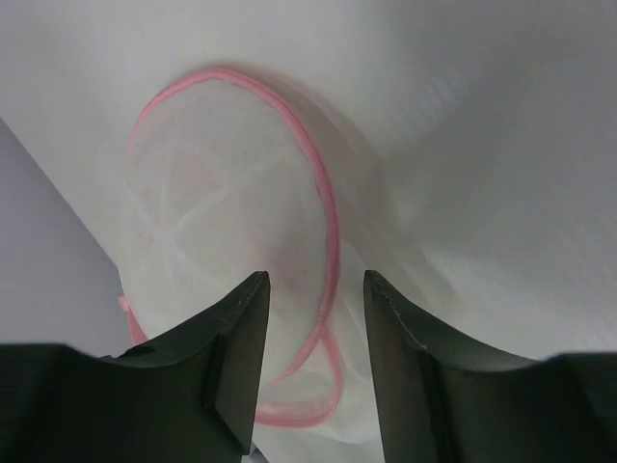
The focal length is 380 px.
Q: Which would the camera see as farther away: pixel (362,83) or pixel (201,192)?
A: pixel (201,192)
Q: Tell me the distance from the camera to pixel (211,71). Give it in m.
A: approximately 0.170 m
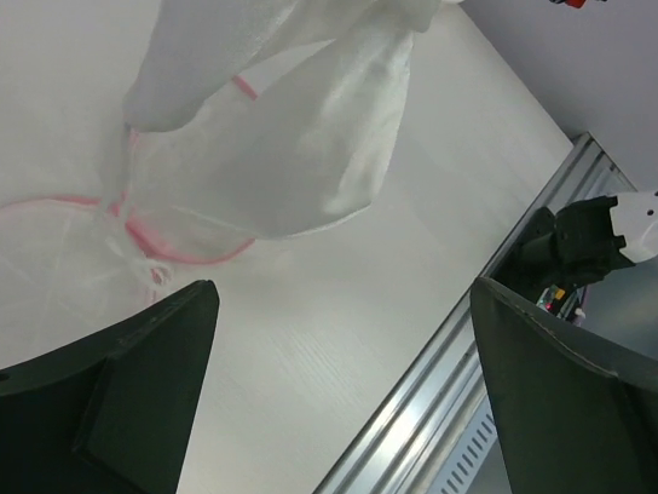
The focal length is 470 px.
Q: Which would the camera see as farther away: pixel (71,320) or pixel (226,246)?
A: pixel (226,246)
Q: Tell me the distance from the camera to pixel (36,194). Give it in m.
A: approximately 0.411 m
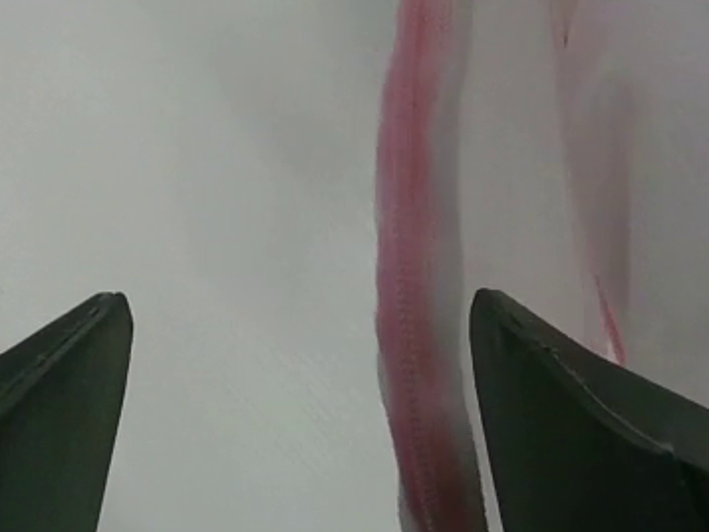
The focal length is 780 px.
Q: Which would the camera see as farther away: pixel (189,68) or pixel (640,421)?
A: pixel (189,68)
Q: Tell me the distance from the camera to pixel (620,491). Give it in m.
A: approximately 0.084 m
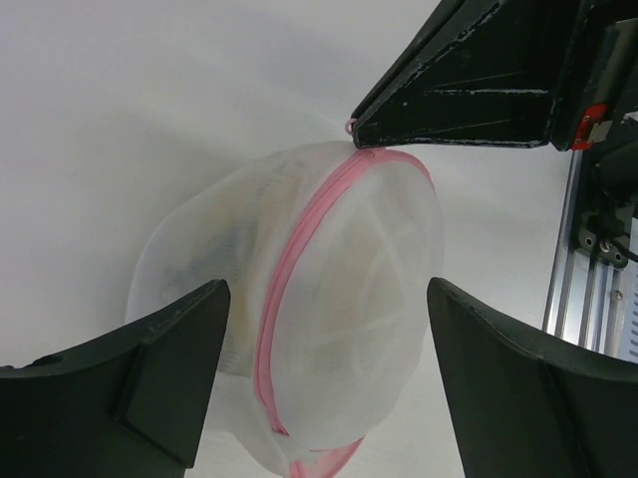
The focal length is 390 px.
Q: Which would the camera see as farther away: pixel (326,347) or pixel (469,45)?
A: pixel (326,347)
Q: Tell me the distance from the camera to pixel (284,247). Give it in m.
A: approximately 0.169 m
